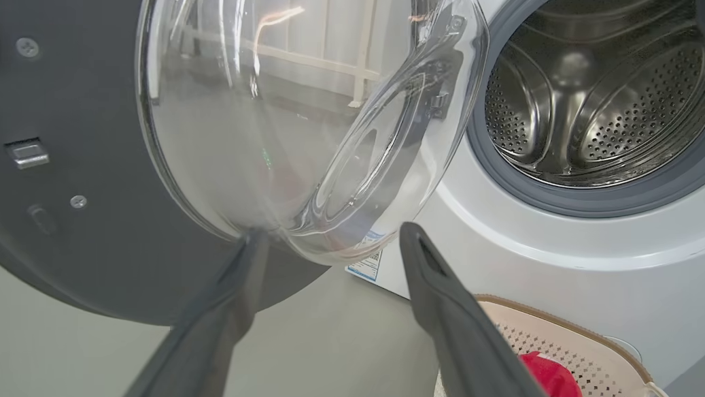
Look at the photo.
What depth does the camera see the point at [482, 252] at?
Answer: Approx. 54 centimetres.
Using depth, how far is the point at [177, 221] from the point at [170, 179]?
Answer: Approx. 3 centimetres.
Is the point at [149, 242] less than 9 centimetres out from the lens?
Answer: No.
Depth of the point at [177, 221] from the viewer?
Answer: Approx. 19 centimetres.
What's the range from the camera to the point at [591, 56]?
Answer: Approx. 39 centimetres.
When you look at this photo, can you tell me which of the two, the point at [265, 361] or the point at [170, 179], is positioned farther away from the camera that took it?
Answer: The point at [265, 361].
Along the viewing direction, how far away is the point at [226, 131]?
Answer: Approx. 17 centimetres.
